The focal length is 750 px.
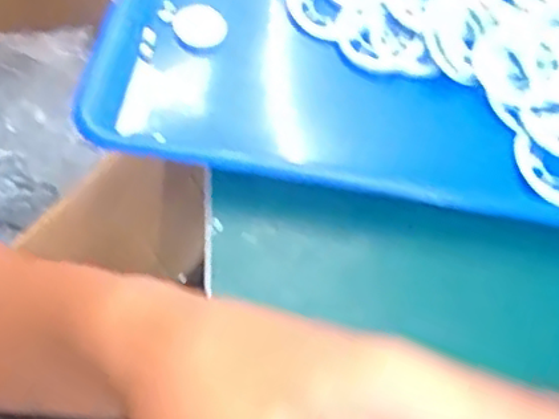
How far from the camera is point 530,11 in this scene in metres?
0.49

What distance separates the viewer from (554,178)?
1.452ft

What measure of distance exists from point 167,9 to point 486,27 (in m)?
0.21

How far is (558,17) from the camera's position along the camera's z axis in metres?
0.48

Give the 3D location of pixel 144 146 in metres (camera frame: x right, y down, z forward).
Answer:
(-0.075, -0.035, 0.413)

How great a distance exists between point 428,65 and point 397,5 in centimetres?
4.7

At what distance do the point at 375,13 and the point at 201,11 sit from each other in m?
0.12

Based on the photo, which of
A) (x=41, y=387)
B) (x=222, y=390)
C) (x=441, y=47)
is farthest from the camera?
(x=441, y=47)

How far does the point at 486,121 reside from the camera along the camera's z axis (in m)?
0.45

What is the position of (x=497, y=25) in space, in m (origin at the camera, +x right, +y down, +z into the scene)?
(0.140, -0.118, 0.474)

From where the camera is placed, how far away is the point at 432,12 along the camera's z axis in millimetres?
476

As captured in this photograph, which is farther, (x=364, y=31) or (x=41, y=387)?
(x=364, y=31)

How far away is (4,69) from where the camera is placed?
873 millimetres

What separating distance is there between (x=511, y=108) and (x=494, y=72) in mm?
28

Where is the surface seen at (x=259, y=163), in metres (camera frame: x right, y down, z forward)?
(-0.011, -0.026, 0.415)

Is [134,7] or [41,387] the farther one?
[134,7]

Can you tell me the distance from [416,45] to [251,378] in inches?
13.09

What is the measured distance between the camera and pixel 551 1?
0.49m

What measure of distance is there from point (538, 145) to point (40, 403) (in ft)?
1.02

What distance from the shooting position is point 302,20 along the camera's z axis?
48.9cm

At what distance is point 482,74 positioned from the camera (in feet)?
1.53

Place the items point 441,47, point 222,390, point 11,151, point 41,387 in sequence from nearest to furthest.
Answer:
1. point 222,390
2. point 41,387
3. point 441,47
4. point 11,151
